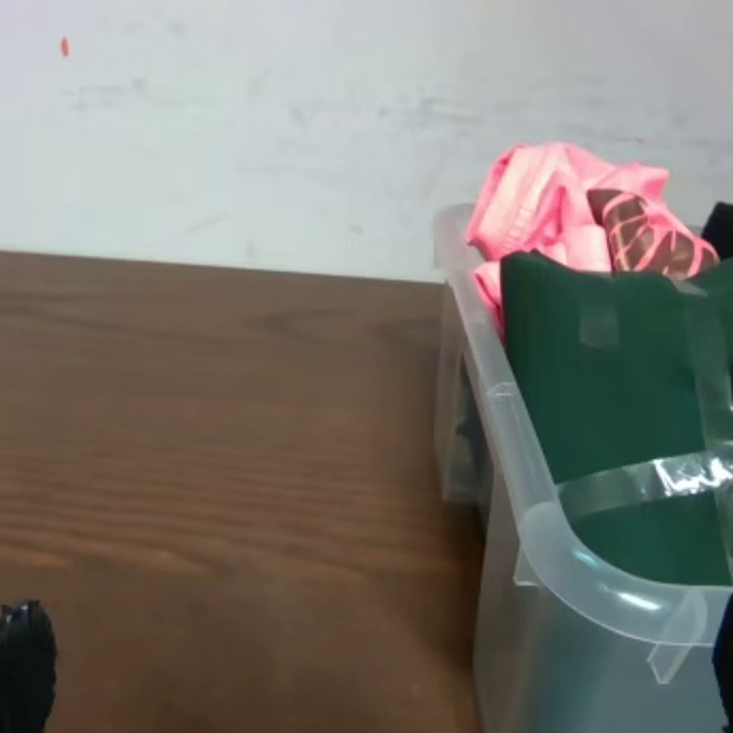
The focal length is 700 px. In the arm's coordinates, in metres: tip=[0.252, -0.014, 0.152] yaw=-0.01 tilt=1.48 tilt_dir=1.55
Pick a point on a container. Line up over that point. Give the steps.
Container: at (595, 680)
Spot straight below the gripper: below the image
Error right in the image ≈ 0.068 m
Error up in the image ≈ 0.051 m
Image right, in the arm's axes = (cos(yaw), sin(yaw)) = (cos(-0.01), sin(-0.01)) = (1.000, -0.010)
Image up, in the arm's axes = (-sin(yaw), cos(yaw)) = (0.010, 1.000)
Move = error right * image right + error up * image up = 0.068 * (1.000, -0.010) + 0.051 * (0.010, 1.000) = (0.069, 0.050) m
Goal = tip + move = (0.252, -0.014) + (0.069, 0.050) = (0.321, 0.036) m
Distance to move = sqrt(0.069^2 + 0.050^2) = 0.085 m
Lined up before moving (within 0.02 m)? 0.085 >= 0.02, so no
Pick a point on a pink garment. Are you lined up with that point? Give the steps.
Pink garment: at (558, 195)
Spot straight below the gripper: below the image
Error right in the image ≈ 0.090 m
Error up in the image ≈ 0.263 m
Image right, in the arm's axes = (cos(yaw), sin(yaw)) = (cos(-0.01), sin(-0.01)) = (1.000, -0.010)
Image up, in the arm's axes = (-sin(yaw), cos(yaw)) = (0.010, 1.000)
Move = error right * image right + error up * image up = 0.090 * (1.000, -0.010) + 0.263 * (0.010, 1.000) = (0.093, 0.262) m
Goal = tip + move = (0.252, -0.014) + (0.093, 0.262) = (0.345, 0.248) m
Distance to move = sqrt(0.093^2 + 0.262^2) = 0.278 m
Lined up (within 0.02 m)? 0.278 >= 0.02, so no
